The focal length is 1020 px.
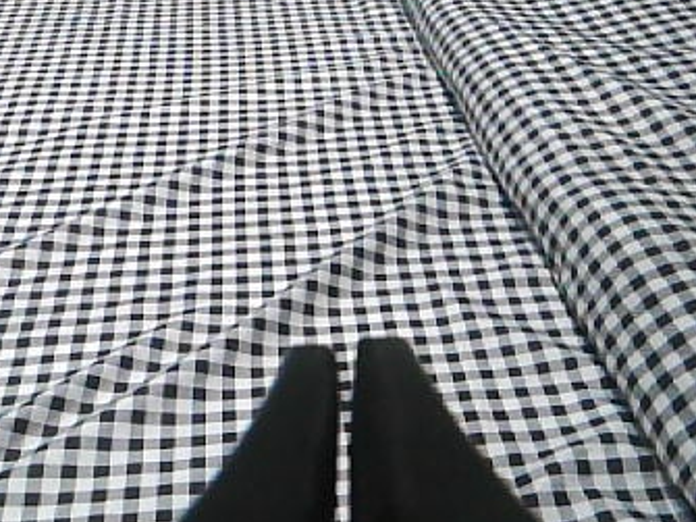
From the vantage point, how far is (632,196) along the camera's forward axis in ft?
2.598

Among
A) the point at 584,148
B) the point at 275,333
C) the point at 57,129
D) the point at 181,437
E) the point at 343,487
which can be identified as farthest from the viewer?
the point at 57,129

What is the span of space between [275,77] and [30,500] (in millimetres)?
610

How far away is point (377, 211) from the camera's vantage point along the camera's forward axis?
3.039 ft

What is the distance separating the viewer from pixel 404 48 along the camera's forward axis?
119.3 cm

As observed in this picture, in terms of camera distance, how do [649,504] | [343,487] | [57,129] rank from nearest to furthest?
[343,487] < [649,504] < [57,129]

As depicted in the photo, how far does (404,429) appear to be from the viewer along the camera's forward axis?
96 mm

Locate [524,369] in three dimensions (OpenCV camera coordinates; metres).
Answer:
(0.129, 0.078, 0.758)

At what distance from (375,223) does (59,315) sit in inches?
10.71

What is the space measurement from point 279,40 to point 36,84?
291 millimetres

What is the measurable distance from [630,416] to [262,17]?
77.7 centimetres

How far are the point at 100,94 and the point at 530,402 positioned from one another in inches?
24.99

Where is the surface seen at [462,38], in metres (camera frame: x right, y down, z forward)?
(0.123, -0.237, 1.073)

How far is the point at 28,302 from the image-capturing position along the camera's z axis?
83.0 centimetres

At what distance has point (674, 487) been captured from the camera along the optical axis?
65.3cm

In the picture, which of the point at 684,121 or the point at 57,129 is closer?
the point at 684,121

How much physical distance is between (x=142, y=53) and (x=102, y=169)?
274 millimetres

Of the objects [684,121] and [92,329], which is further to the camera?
[684,121]

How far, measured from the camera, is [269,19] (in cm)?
128.4

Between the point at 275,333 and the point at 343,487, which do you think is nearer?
the point at 343,487

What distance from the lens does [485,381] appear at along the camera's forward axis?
75.0 centimetres

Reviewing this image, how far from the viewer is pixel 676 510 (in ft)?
2.109

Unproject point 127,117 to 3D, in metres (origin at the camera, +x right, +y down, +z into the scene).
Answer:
(-0.235, -0.153, 1.082)
